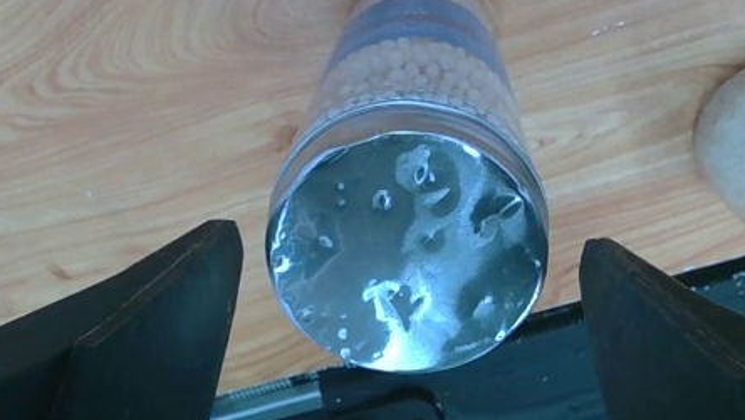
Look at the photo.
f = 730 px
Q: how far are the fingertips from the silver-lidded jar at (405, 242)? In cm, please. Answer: 1
